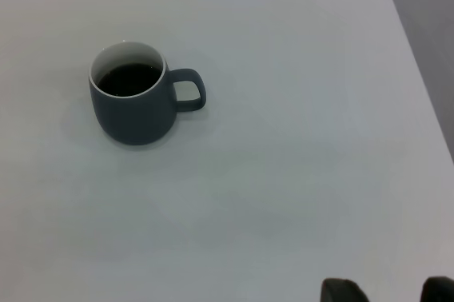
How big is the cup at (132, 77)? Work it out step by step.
Physical span ≈ 11.4 cm
Opposite edges: (110, 47), (170, 128)
Span in pixels = sqrt((170 - 110)^2 + (128 - 47)^2) = 101 px
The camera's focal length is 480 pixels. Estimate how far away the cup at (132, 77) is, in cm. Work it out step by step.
Depth = focal length * physical span / span in pixels = 480 * 11.4 / 101 = 54.2 cm
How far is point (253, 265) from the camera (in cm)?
50.1
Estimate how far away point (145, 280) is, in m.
0.49
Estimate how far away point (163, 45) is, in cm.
66.1
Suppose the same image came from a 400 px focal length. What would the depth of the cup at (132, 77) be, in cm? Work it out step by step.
Depth = focal length * physical span / span in pixels = 400 * 11.4 / 101 = 45.1 cm
